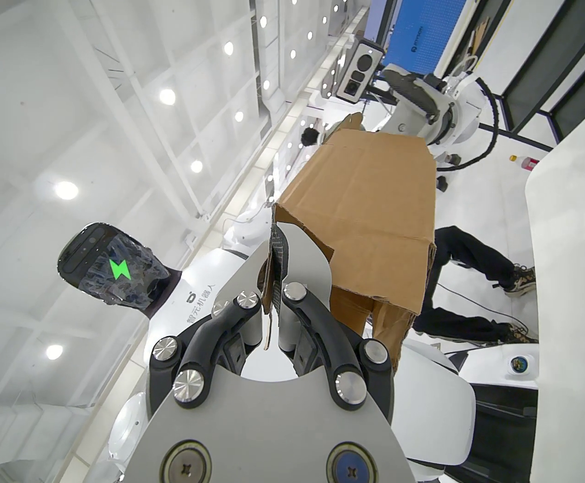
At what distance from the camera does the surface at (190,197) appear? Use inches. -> 148.5 in.
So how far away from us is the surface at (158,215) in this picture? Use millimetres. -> 3343 mm.
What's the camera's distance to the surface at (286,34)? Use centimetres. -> 400.9 cm.
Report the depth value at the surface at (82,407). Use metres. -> 3.104 m.
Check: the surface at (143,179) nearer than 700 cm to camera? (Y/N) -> Y.
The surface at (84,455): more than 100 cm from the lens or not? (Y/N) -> Y.
